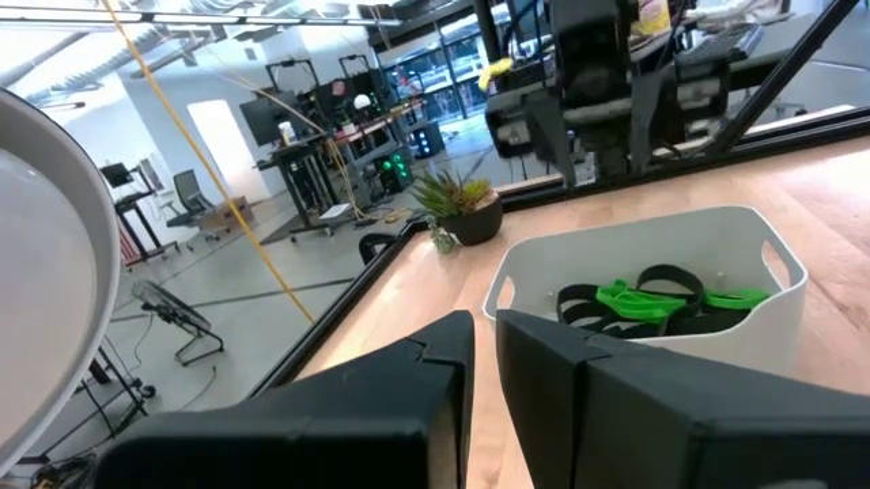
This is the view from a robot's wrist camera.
how far away is the bin at (x=635, y=268) from the camera in this shot
Roughly is fine.
Approximately 0.38m

does the gripper need to shift right to line up with the bin at (x=635, y=268)
Return a boolean.
True

